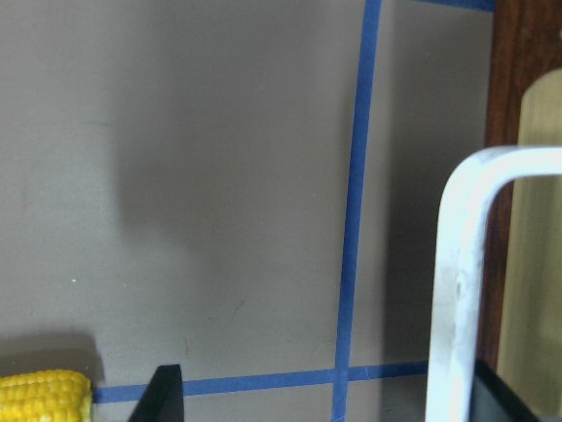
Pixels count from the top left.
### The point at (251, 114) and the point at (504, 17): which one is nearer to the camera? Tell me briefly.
The point at (504, 17), it seems.

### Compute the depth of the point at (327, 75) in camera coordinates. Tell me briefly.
10.1 in.

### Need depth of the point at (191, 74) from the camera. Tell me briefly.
Depth: 9.4 in.

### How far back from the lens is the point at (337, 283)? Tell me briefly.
Estimated at 11.2 in.

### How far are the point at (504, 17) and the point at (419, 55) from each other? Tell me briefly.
I get 3.1 in.

